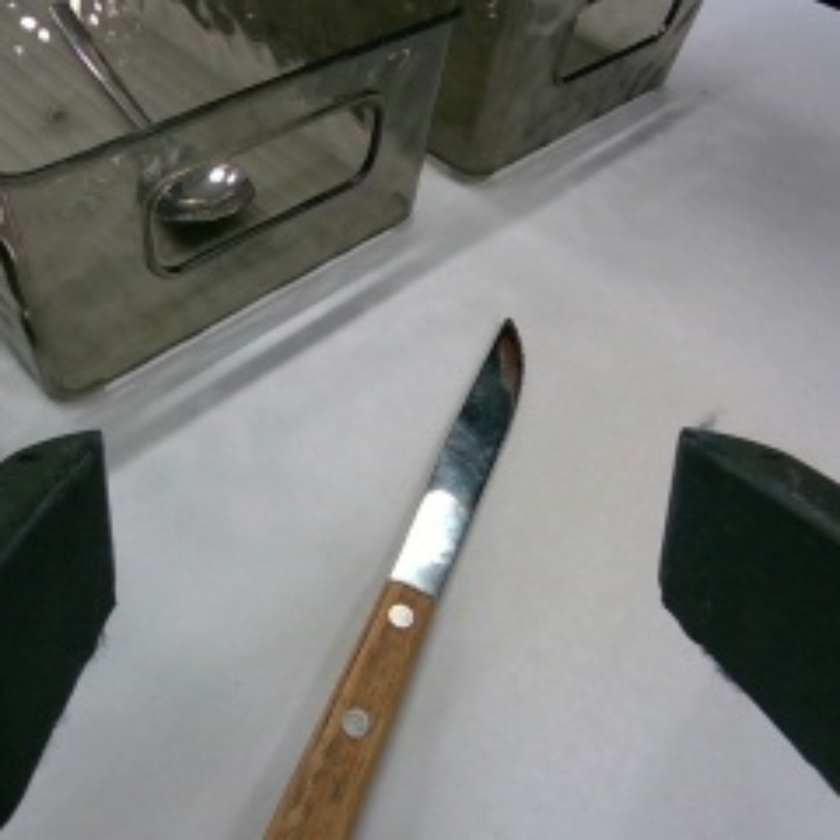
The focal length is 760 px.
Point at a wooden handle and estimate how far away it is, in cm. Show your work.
Location: (320, 799)
Edges: (328, 707), (385, 734)
Size in pixels = √((385 − 328)² + (734 − 707)²) = 63 px
Actual size ≈ 1.3 cm
Distance from the camera = focal length × actual size ÷ size in pixels = 760 × 1.3 ÷ 63 = 15.7 cm
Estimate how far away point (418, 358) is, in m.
0.242
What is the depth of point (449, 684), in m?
0.178
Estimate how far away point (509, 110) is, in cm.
27.9
